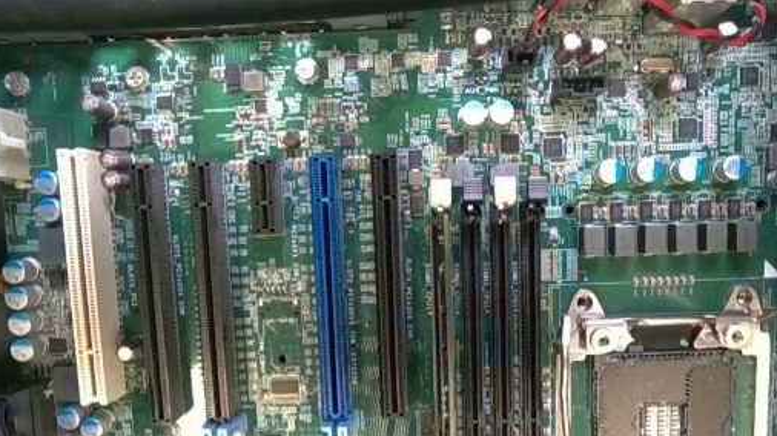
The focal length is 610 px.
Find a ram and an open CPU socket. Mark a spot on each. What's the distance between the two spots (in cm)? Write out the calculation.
Ram: pixel (444, 340), depth ≈ 21.3 cm
Open CPU socket: pixel (671, 416), depth ≈ 21.6 cm
Gap in the image plane ≈ 8.7 cm
Depth gap = 21.6 - 21.3 = 0.3 cm
Distance = √(gap in the image plane² + depth gap²) = √(8.7² + 0.3²) = 8.7 cm
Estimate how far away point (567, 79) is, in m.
0.198
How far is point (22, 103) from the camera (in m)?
0.208
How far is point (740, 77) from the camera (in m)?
0.204
